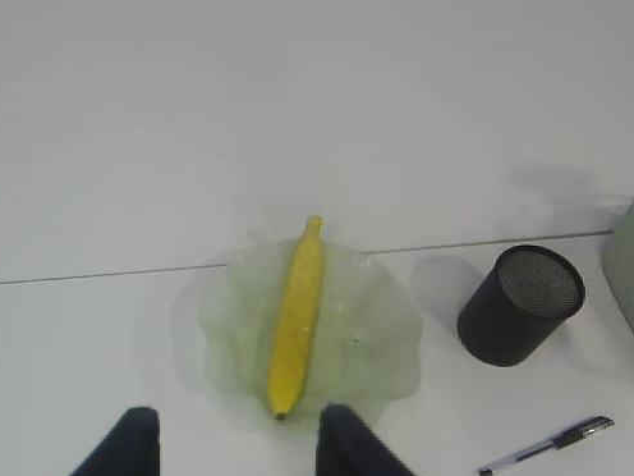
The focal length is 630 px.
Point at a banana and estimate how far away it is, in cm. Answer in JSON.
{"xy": [304, 278], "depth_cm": 63.2}
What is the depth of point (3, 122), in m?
0.799
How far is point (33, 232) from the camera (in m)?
0.710
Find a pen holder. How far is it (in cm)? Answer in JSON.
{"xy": [531, 291], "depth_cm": 59.3}
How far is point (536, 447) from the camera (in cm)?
60.4
